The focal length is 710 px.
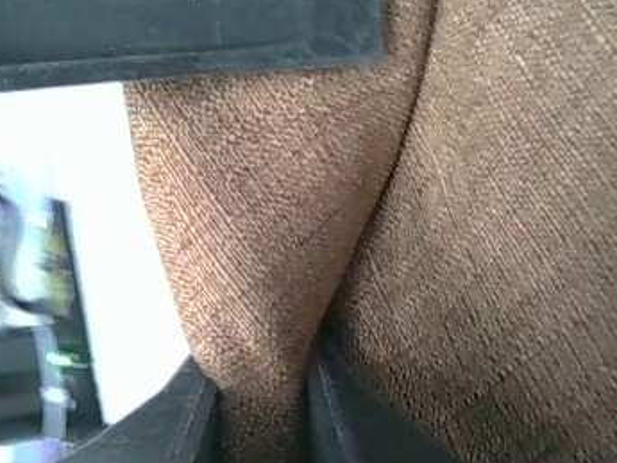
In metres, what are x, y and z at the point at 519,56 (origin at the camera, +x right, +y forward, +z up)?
(0.030, 0.101, 0.025)

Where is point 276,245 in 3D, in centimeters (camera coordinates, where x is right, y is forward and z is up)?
(-0.5, 11.7, -0.2)

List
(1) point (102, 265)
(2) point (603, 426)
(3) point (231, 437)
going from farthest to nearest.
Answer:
1. (1) point (102, 265)
2. (3) point (231, 437)
3. (2) point (603, 426)

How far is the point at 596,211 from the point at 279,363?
56 mm

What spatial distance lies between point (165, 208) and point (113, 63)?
1.12 inches

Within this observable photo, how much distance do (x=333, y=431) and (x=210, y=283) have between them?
0.038 m

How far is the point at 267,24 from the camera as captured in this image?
10.9 centimetres

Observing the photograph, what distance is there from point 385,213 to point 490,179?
0.080ft

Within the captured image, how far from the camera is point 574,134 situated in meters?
0.094

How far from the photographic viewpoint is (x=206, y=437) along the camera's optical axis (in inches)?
3.55

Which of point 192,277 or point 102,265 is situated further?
point 102,265

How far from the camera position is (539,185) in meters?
0.099

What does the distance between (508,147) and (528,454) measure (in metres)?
0.045

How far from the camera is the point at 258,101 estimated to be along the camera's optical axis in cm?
11.8

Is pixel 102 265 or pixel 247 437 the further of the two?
pixel 102 265

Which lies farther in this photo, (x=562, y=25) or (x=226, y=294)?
(x=226, y=294)

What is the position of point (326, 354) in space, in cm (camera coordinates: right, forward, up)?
(0.3, 12.6, -2.2)

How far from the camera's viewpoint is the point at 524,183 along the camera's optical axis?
0.102 metres

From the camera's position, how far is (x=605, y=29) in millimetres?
90

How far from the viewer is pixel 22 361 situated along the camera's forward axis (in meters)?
0.352

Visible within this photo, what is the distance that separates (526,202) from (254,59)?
46mm

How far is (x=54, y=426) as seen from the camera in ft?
1.160

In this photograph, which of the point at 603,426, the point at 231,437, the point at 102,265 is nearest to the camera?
the point at 603,426
